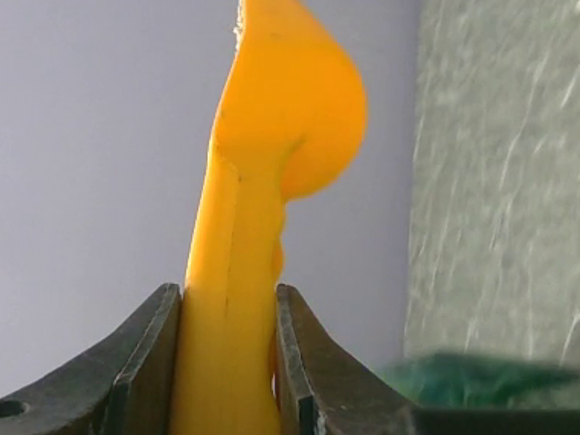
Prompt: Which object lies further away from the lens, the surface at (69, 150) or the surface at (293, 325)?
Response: the surface at (69, 150)

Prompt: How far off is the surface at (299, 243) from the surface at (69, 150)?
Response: 32 centimeters

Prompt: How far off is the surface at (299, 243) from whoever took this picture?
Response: 78 centimeters

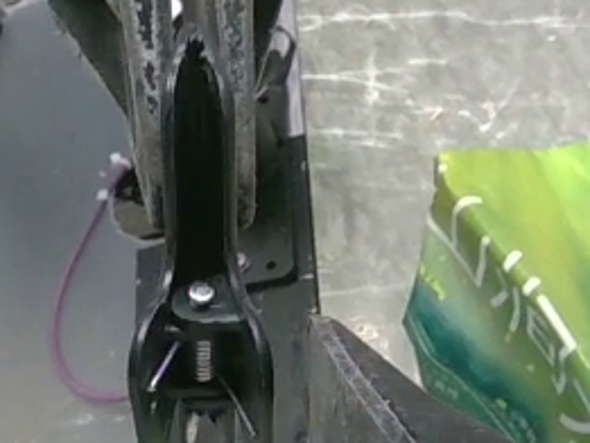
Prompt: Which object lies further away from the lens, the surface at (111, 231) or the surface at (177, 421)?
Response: the surface at (111, 231)

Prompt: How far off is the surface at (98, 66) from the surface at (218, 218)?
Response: 5 centimeters

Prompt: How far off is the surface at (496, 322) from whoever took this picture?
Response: 35 centimeters

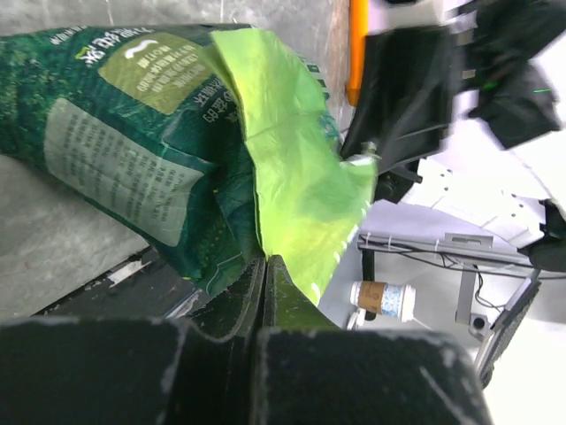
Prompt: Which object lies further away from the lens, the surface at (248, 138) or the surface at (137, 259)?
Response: the surface at (137, 259)

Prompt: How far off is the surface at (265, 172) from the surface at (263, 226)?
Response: 2 centimeters

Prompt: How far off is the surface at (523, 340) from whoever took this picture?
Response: 87 centimeters

